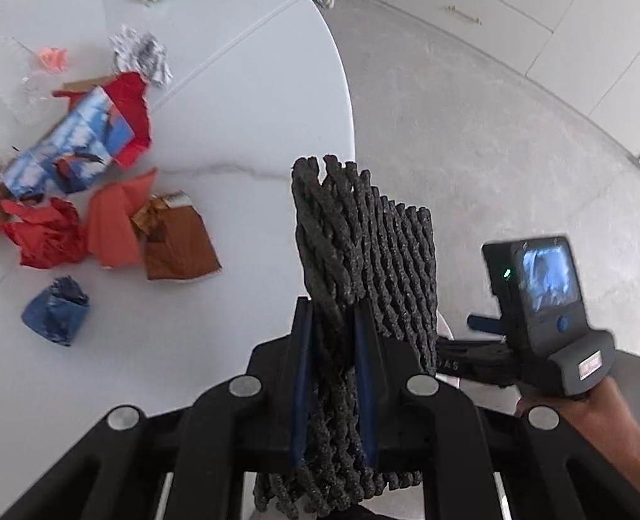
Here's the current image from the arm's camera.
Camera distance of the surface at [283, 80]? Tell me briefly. I'd say 0.34 m.
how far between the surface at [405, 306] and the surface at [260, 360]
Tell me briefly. It comes to 0.06 m.
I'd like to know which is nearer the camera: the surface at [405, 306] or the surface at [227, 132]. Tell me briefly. It's the surface at [405, 306].
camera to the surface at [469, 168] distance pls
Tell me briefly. It's roughly 1.32 m from the lens.
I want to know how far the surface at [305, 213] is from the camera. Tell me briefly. I'd estimate 0.12 m.
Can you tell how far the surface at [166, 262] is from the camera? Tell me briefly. 0.25 m from the camera.
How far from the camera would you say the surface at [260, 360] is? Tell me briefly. The surface at [260, 360] sits about 0.09 m away.
